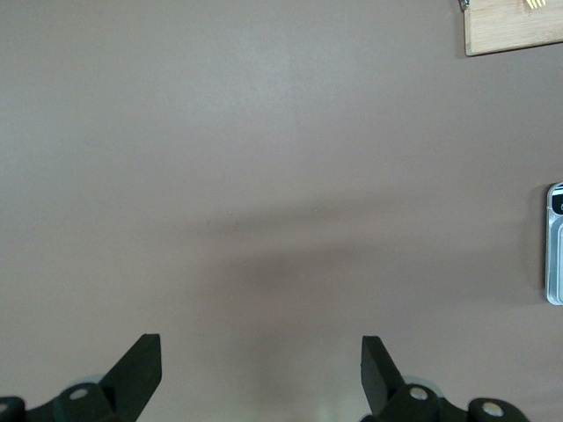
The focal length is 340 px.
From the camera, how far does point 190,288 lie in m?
0.560

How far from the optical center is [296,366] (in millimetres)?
594

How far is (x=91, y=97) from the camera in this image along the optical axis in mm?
490

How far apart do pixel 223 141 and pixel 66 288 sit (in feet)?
1.185

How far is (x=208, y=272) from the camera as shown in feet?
1.816

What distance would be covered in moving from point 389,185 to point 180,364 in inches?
18.32

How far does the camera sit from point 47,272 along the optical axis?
0.553 metres

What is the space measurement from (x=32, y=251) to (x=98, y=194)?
0.151m

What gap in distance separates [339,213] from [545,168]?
0.322m

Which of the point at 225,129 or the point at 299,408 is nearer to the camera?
the point at 225,129

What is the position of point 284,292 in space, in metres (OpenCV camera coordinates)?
(0.001, 0.128, 0.562)

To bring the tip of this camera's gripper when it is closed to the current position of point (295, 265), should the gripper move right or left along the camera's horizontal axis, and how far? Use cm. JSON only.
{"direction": "right", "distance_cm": 2.8}

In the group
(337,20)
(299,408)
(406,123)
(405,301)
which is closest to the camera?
(337,20)

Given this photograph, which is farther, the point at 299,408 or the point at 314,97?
the point at 299,408

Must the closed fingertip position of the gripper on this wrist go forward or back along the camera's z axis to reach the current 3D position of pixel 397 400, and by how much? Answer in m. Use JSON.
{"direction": "back", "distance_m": 0.062}

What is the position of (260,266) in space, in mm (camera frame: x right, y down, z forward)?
(-38, 84, 551)

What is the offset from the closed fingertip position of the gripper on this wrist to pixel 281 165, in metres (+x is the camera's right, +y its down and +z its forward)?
(0.007, -0.136, 0.350)

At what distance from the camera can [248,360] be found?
1.941 ft

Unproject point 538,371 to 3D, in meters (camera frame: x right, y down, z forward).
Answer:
(0.450, 0.277, 0.598)

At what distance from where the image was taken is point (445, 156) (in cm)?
51.2

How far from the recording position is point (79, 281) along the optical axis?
55.7cm

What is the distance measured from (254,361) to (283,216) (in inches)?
10.44

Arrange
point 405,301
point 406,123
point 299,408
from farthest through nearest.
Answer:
1. point 299,408
2. point 405,301
3. point 406,123

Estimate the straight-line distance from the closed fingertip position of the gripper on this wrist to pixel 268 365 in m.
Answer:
0.474

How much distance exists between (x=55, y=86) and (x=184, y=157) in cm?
20.7

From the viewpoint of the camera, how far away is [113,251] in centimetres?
54.5

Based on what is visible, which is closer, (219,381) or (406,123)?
(406,123)
